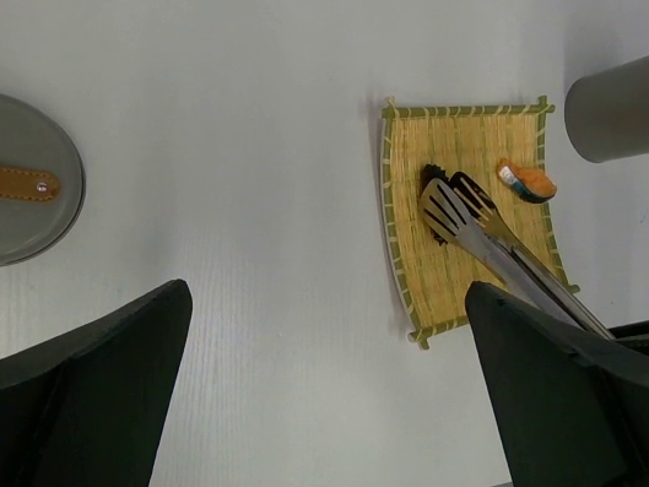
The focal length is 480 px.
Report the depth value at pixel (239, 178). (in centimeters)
37.7 cm
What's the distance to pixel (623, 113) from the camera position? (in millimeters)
487 mm
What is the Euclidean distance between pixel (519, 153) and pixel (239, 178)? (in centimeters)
30.3 cm
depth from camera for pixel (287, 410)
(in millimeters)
390 mm
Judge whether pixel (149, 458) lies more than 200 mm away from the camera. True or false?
false
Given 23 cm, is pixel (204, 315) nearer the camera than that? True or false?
false
